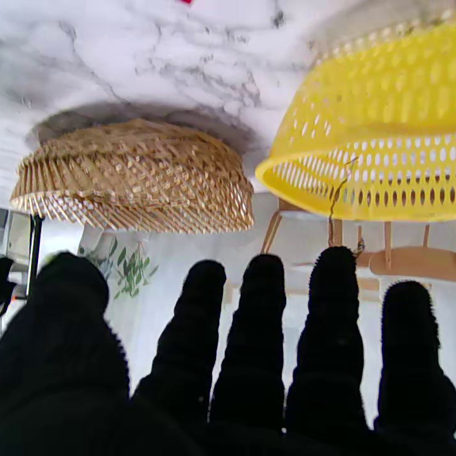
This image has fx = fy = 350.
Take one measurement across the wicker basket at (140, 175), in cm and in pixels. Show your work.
Actual span ≈ 23.4 cm
Opposite edges: (18, 170), (247, 180)
Apparent span = √((247 - 18)² + (180 - 170)²) = 229 px
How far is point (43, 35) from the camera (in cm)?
20.1
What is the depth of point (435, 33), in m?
0.155
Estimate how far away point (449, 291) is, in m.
0.595
